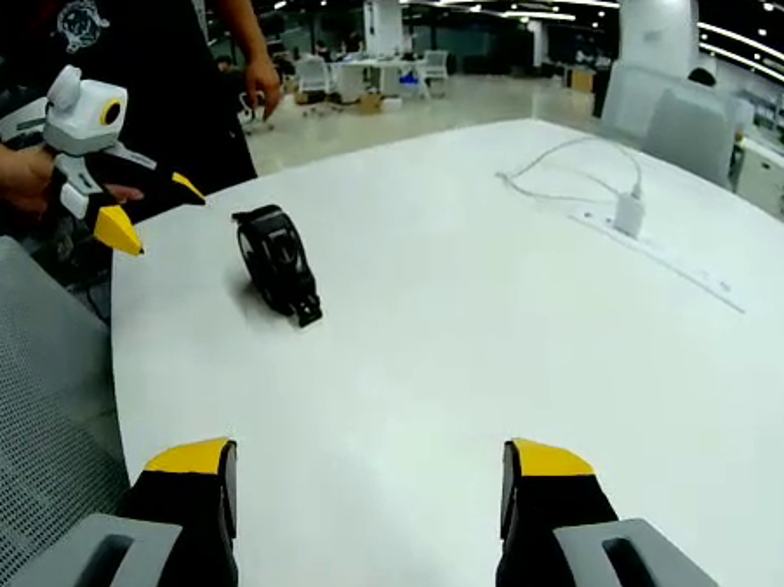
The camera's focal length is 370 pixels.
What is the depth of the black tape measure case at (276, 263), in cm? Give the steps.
Real size ≈ 10.2 cm
Opposite edges: (257, 208), (295, 315)
Size in pixels = √((295 - 257)² + (315 - 208)²) = 114 px
Distance = focal length · real size / size in pixels = 370 · 10.2 / 114 = 33.1 cm
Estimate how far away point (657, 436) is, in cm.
17.8
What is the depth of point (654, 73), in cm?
74.5
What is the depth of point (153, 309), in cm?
33.1
